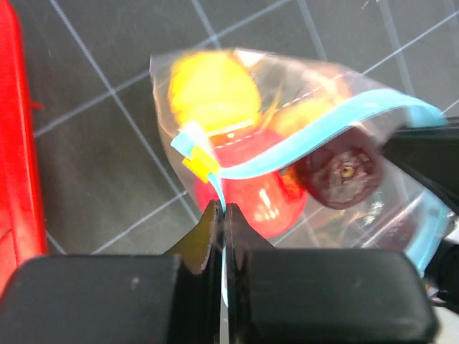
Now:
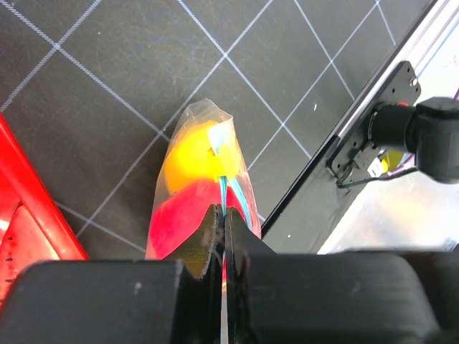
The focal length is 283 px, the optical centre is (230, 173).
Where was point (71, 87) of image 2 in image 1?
[110, 129]
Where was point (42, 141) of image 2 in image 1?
[63, 171]
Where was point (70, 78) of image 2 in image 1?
[113, 121]
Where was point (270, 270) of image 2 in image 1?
on the gripper
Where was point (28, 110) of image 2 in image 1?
[62, 139]
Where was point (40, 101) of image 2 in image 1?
[77, 134]
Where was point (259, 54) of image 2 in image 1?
hidden
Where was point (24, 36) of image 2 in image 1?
[87, 77]
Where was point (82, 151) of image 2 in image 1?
[97, 192]
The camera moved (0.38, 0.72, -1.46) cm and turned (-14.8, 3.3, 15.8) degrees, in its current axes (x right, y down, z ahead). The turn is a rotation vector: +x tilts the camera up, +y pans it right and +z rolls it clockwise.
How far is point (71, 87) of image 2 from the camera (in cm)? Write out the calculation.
In image 1: (110, 129)
Lens distortion: small
Corrected for the turn = (110, 129) rotated by (14.8, -3.3, -15.8) degrees = (63, 89)
Parallax in x = 63 - 71 = -8 px, too small to triangulate
Estimated depth ≈ 23.4 cm
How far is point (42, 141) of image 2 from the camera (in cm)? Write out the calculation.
In image 1: (63, 171)
Lens distortion: small
Corrected for the turn = (63, 171) rotated by (14.8, -3.3, -15.8) degrees = (34, 147)
Parallax in x = 34 - 42 = -8 px, too small to triangulate
Estimated depth ≈ 23.4 cm
